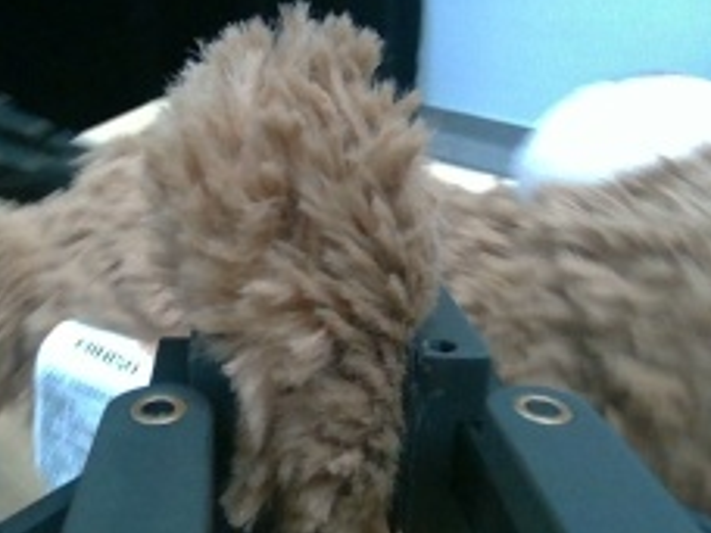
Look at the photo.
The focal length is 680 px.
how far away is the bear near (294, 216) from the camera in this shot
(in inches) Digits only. 3.2
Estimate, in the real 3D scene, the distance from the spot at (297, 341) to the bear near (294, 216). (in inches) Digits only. 0.6
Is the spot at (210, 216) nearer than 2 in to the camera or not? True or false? false
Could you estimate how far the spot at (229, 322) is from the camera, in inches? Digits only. 3.0
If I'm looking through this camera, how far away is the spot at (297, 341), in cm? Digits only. 7.6
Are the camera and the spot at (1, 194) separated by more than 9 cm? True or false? true
